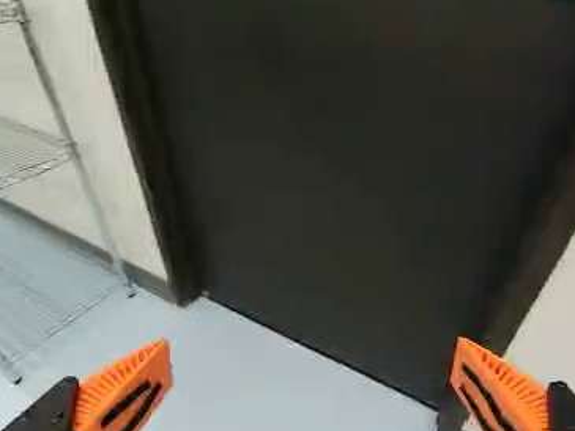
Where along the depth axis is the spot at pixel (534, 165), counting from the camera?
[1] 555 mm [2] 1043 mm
1

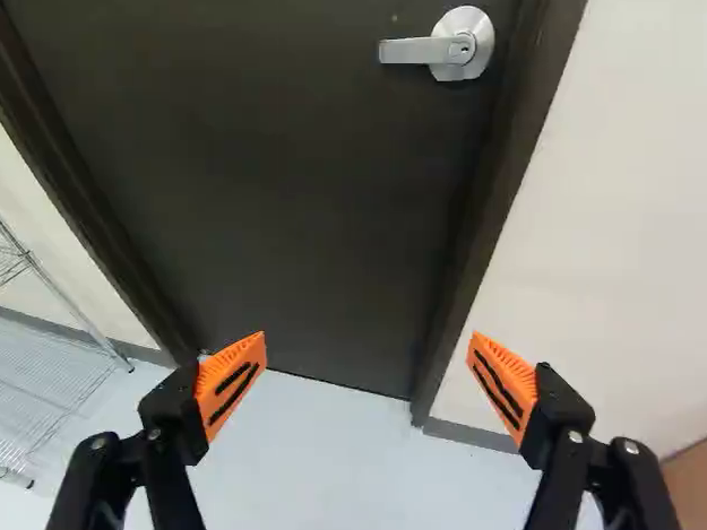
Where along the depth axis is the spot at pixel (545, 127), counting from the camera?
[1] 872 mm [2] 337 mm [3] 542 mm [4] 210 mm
2

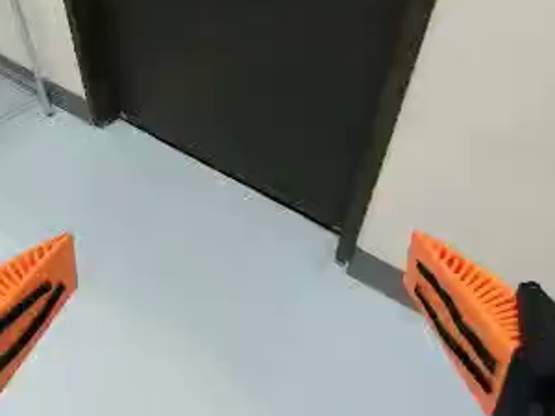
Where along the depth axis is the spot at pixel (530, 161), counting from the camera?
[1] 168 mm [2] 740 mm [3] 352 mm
2

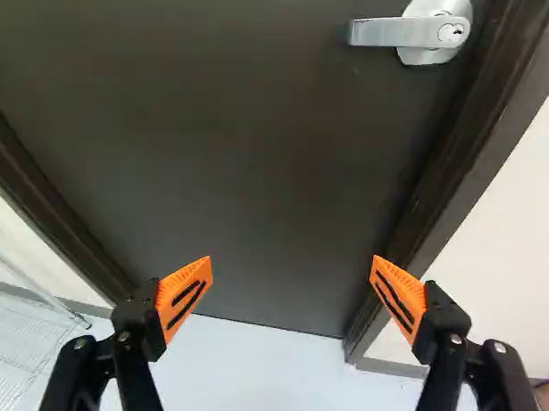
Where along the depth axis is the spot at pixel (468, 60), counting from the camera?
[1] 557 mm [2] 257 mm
2

